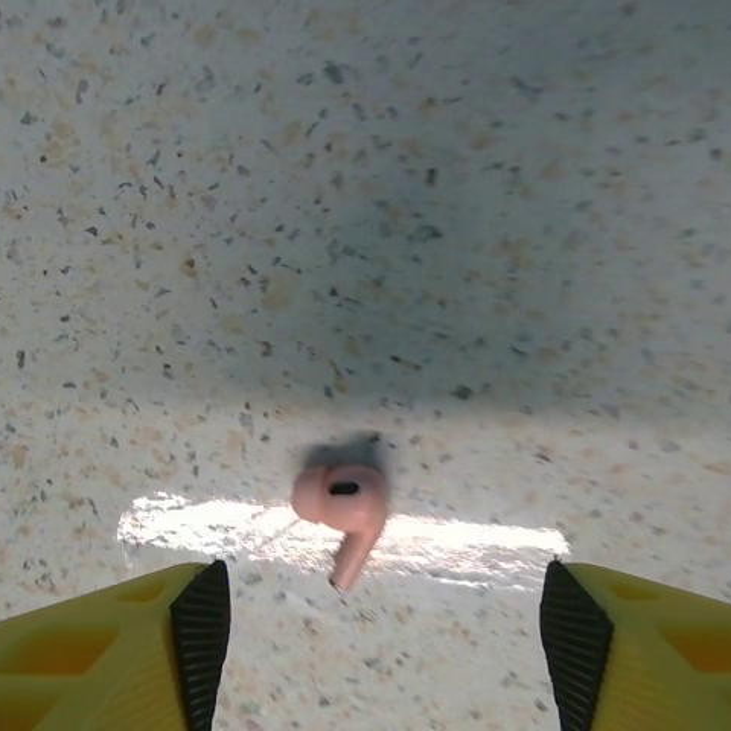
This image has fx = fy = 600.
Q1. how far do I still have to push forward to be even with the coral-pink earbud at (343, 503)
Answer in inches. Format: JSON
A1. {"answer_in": 1.4}

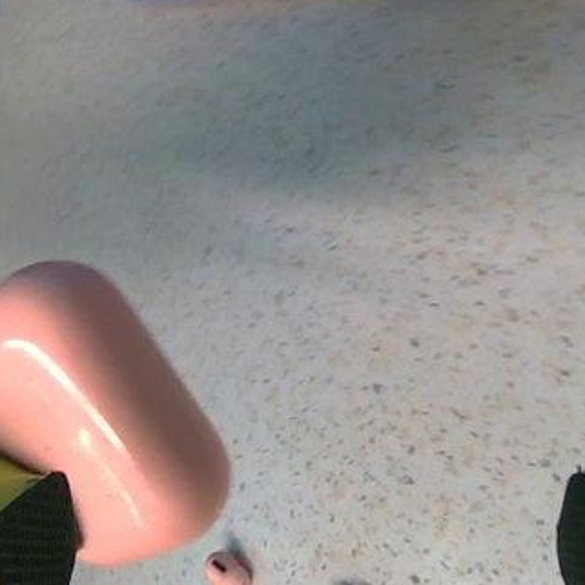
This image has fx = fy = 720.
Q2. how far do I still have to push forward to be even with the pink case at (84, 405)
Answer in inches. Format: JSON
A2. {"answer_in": 1.1}

